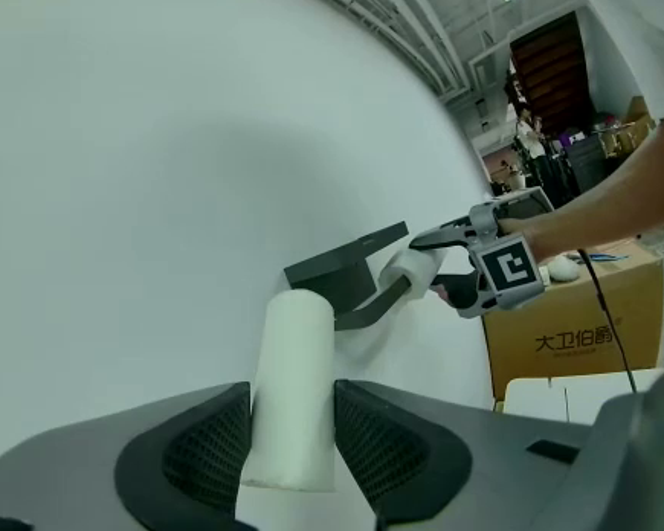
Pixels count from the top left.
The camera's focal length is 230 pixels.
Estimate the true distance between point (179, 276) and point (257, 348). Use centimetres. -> 11.2 centimetres
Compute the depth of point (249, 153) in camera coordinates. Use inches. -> 11.2 inches
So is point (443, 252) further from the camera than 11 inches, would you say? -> Yes
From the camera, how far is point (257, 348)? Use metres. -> 0.231 metres
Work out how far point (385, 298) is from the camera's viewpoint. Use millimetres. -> 275 millimetres
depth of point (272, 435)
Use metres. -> 0.081 metres
